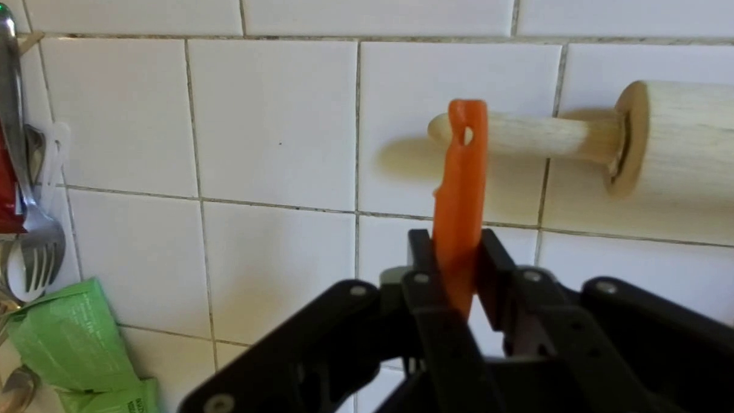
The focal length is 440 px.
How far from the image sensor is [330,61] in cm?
26.3

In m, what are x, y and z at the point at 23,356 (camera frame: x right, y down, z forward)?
(-0.269, 0.118, 0.353)

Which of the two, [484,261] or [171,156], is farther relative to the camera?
[171,156]

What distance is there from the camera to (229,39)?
275 millimetres

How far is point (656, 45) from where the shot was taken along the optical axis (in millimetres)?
223

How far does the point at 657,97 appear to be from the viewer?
187mm

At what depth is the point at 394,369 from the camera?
12.22 inches

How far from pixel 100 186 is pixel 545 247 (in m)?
0.310

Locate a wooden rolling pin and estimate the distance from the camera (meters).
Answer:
(690, 142), 0.179 meters

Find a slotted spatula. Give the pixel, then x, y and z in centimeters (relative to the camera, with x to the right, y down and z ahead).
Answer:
(464, 179), at (3.3, -0.9, 15.2)

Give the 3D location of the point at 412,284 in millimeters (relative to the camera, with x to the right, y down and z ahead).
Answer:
(13, 22, 125)

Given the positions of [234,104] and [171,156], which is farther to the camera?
[171,156]

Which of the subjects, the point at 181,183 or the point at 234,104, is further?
the point at 181,183

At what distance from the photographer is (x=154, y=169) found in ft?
1.026

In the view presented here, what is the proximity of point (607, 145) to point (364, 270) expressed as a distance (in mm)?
161

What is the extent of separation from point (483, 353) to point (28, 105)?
0.363 m

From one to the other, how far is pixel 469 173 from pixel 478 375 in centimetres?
8.4

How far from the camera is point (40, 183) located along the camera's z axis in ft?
1.103

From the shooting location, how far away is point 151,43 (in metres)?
0.288
